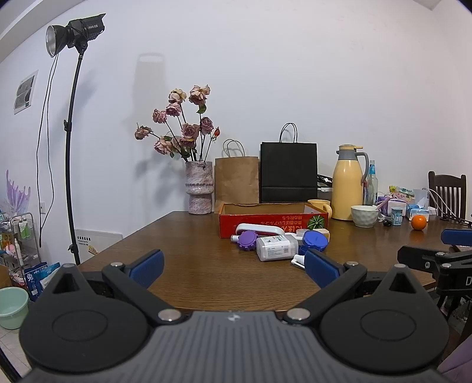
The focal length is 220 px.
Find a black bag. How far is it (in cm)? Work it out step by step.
Location: (288, 172)
Endpoints: (259, 163), (317, 162)
Apparent size = √((317 - 259)² + (163 - 162)²) = 58 px
Real size ≈ 26.2 cm
Distance = focal length · real size / apparent size = 220 · 26.2 / 58 = 99.4 cm
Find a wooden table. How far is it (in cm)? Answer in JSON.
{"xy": [206, 265], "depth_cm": 45.1}
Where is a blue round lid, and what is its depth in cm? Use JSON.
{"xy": [315, 240], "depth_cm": 51.7}
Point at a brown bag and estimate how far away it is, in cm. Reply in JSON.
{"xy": [236, 180], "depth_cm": 101.3}
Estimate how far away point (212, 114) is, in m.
1.051
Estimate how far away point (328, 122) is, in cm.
101.3
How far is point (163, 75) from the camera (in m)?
1.043
